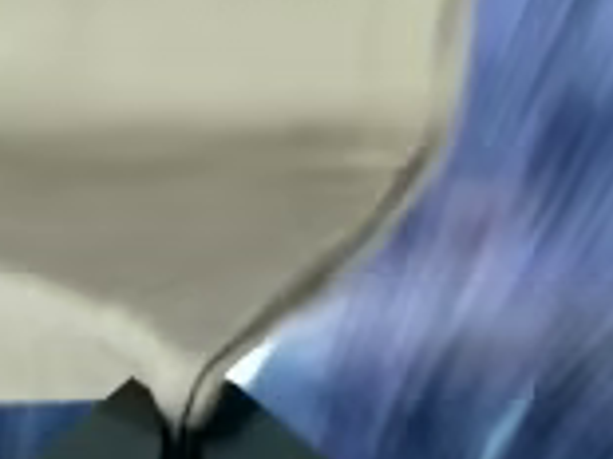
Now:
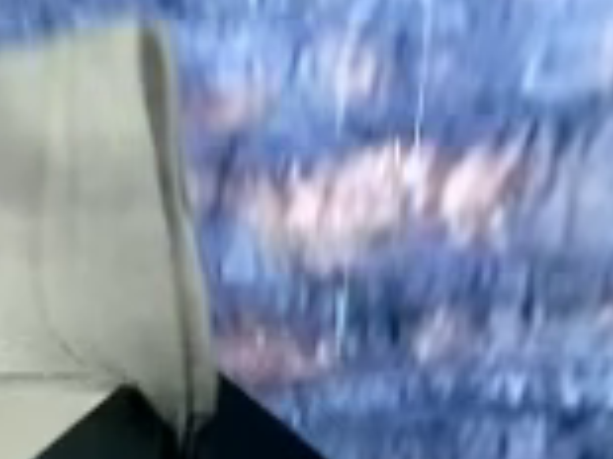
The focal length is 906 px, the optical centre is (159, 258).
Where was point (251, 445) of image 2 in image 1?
on the gripper
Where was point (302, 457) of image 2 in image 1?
on the gripper
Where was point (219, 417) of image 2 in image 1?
on the gripper
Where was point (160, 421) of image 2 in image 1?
on the gripper
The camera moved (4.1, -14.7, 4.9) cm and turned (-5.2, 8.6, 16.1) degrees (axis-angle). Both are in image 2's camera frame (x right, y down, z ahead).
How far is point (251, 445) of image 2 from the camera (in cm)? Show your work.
Same point in image 1: it moves with the camera, so can't triangulate
Depth ≈ 12.3 cm
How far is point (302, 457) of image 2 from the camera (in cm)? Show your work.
Same point in image 1: it moves with the camera, so can't triangulate
Depth ≈ 12.0 cm
